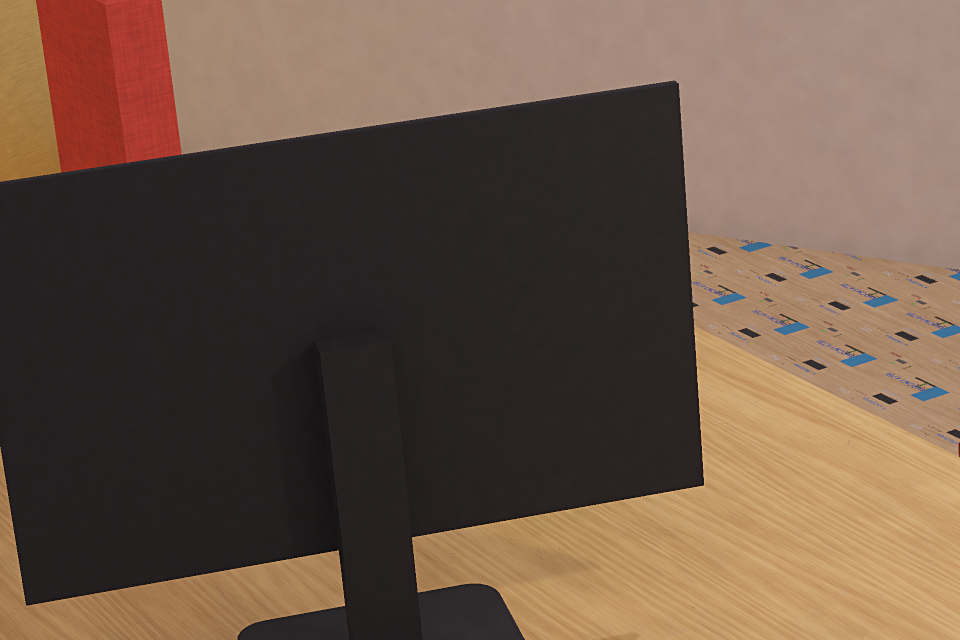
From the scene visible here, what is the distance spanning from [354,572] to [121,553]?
181 mm

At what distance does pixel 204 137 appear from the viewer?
6.39m

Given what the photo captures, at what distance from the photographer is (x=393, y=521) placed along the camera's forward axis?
7.127ft

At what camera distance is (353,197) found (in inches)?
82.84

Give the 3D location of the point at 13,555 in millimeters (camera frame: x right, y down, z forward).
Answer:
(-414, 209, 2485)

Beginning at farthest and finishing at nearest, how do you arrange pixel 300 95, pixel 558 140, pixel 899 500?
pixel 300 95 > pixel 899 500 > pixel 558 140

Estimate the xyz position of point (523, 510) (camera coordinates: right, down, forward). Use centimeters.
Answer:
(3.5, 15.1, 222.4)

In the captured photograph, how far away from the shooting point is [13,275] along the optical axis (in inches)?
81.30

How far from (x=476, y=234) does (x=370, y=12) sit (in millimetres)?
3898

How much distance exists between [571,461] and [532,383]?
0.08 metres

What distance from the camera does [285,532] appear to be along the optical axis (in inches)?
85.99

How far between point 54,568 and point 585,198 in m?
0.50

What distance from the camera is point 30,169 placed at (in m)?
6.30

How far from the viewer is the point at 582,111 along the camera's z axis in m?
2.12

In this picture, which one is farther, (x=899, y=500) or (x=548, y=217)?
(x=899, y=500)

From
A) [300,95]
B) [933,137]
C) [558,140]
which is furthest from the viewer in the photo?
[300,95]

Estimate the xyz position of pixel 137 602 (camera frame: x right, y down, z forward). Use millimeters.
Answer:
(-291, 240, 2376)

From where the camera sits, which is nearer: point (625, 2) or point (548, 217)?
point (548, 217)

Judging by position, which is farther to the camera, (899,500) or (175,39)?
(175,39)

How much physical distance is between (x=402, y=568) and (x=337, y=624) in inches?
4.88

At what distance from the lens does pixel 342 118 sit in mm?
6131

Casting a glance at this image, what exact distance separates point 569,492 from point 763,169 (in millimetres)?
3387

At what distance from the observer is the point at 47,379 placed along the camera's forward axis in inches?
82.60
